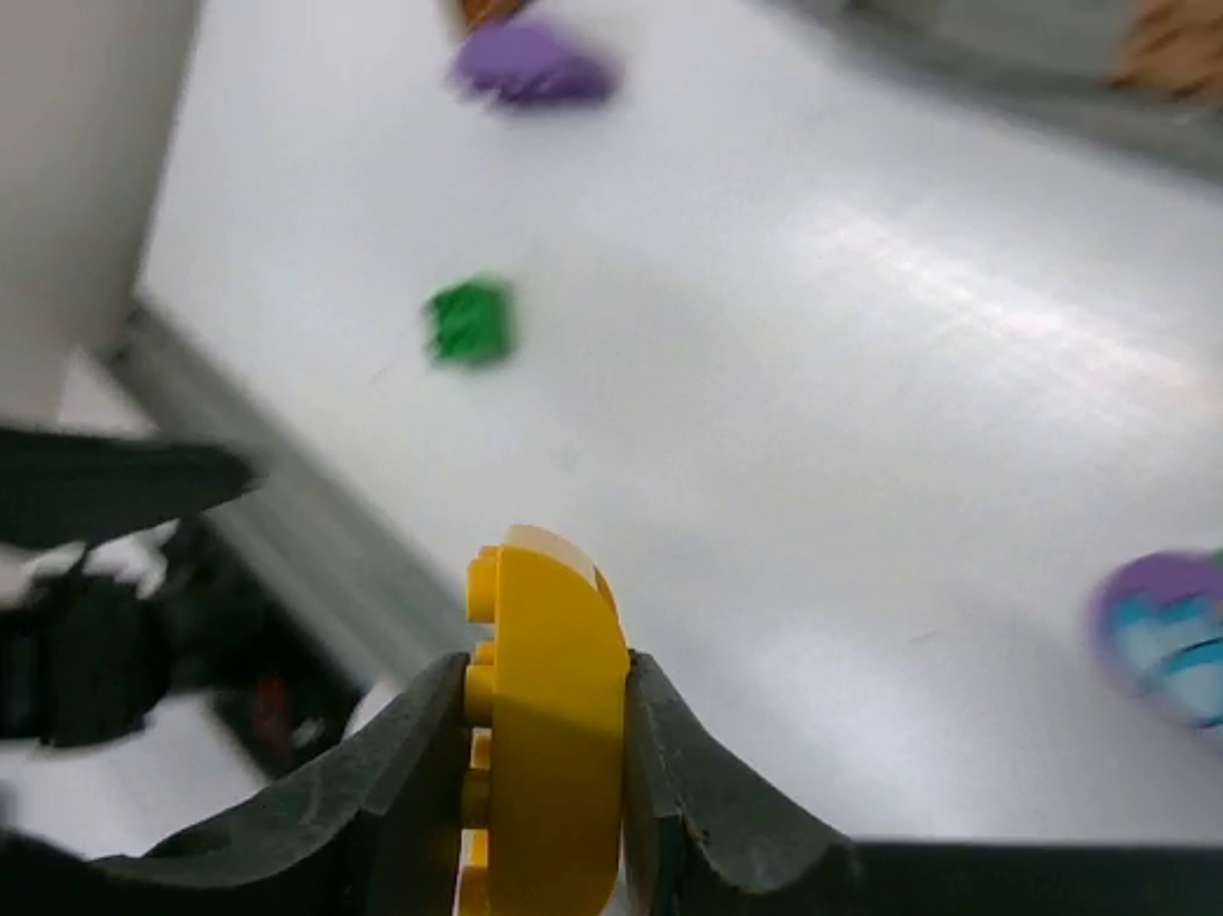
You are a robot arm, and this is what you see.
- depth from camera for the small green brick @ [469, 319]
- 39.2 centimeters
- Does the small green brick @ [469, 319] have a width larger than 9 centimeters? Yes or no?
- No
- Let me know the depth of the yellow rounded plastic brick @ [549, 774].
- 12.3 centimeters
